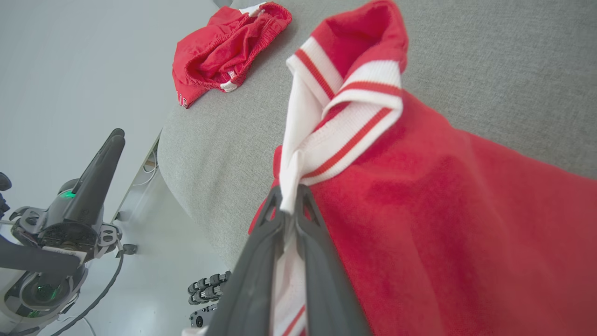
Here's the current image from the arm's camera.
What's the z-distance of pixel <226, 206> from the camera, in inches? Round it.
11
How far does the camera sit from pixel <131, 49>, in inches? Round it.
32
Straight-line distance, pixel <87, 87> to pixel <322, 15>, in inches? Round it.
37
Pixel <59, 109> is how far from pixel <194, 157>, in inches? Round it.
30
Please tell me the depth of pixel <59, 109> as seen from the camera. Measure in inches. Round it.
28
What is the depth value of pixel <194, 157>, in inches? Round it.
14
